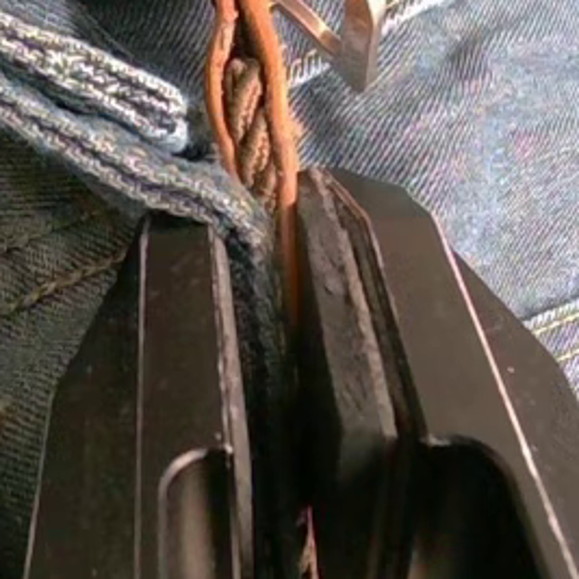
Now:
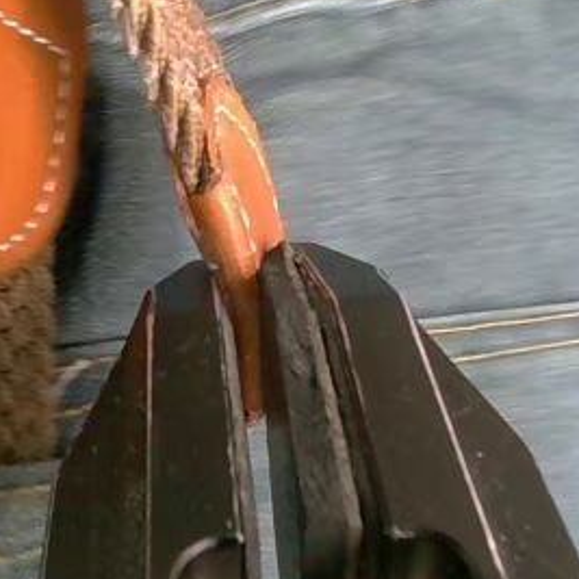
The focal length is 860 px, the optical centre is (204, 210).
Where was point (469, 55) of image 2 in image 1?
[536, 30]
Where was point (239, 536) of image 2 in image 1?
on the gripper
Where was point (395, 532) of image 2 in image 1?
on the gripper
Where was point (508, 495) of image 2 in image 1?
on the gripper
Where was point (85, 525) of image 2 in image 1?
on the gripper
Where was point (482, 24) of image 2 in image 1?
out of view
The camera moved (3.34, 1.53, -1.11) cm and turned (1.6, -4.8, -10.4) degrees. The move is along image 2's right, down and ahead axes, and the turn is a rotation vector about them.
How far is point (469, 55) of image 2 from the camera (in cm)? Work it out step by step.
Same point in image 1: (536, 30)
Lens distortion: small
With the camera's turn undone = (536, 30) rotated by (-1.6, 4.8, 10.4) degrees = (646, 120)
Parallax in x = 646 - 469 = 177 px
Pixels from centre = 646 - 204 = 442 px
Depth = (focal length · move right - pixels from centre · move ahead) / parallax = (860 · 3.34 - 442 · (-1.11)) / 177 = (2872.4 - (-490.62)) / 177 = 3363.02 / 177 = 19.0 cm
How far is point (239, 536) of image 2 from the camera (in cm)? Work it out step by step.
Same point in image 1: it moves with the camera, so can't triangulate
Depth by eye ≈ 5.9 cm
